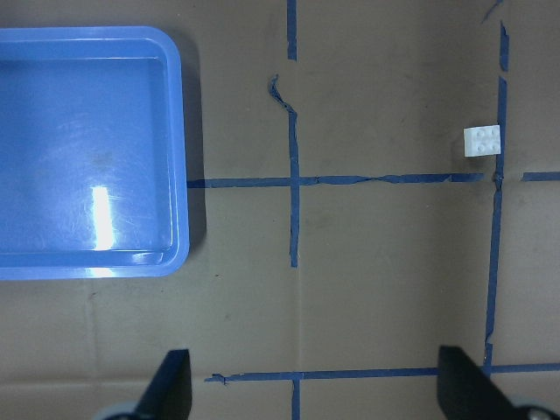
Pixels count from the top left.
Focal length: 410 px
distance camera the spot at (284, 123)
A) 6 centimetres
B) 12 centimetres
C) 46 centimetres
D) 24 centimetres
C)

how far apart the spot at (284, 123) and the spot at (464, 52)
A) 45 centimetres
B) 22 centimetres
B)

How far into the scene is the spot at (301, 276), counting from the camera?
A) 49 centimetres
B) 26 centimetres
A)

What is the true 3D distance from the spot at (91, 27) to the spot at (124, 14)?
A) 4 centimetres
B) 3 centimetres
A)

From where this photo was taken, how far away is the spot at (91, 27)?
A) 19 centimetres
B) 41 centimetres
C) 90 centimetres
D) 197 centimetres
B)

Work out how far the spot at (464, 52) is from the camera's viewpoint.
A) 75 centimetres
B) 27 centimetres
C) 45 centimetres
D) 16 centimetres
C)

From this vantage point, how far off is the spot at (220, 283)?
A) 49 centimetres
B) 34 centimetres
A)

